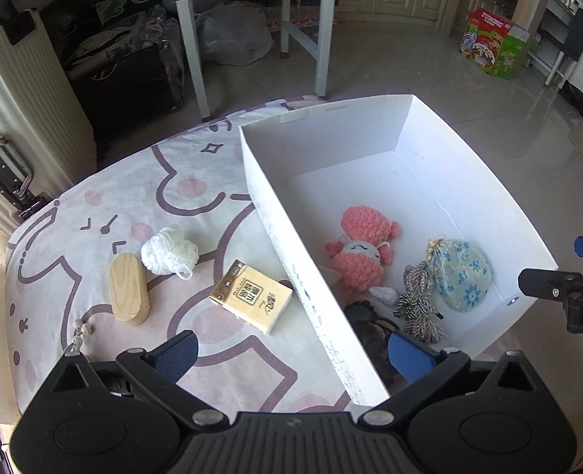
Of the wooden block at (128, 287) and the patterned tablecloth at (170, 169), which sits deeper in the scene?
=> patterned tablecloth
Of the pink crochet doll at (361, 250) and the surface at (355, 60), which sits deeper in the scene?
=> surface at (355, 60)
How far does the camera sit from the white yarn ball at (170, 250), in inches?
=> 11.8
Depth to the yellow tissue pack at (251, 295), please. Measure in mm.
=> 295
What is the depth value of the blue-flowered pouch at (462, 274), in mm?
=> 311
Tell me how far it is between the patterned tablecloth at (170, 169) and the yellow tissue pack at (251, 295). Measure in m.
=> 0.251
